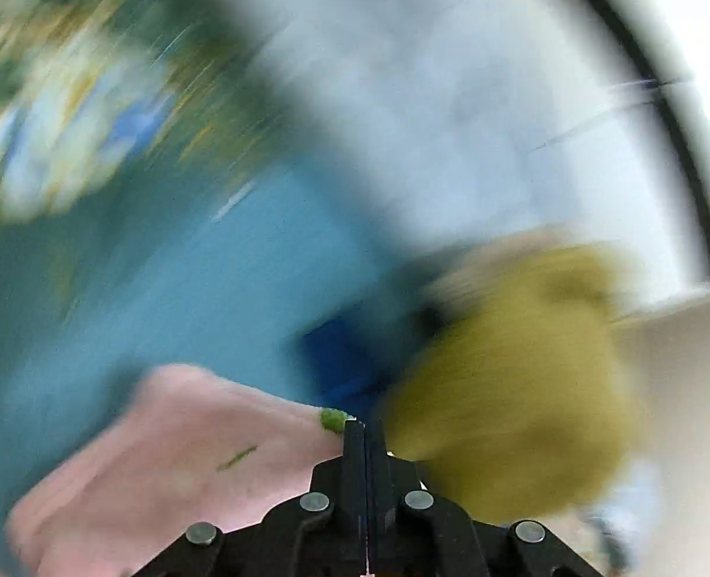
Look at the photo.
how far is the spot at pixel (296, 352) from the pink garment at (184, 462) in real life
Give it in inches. 4.7 in
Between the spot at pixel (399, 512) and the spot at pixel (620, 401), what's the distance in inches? 11.3 in
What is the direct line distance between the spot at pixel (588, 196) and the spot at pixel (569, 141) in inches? 4.5 in
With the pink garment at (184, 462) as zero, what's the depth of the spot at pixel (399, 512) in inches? -4.3 in
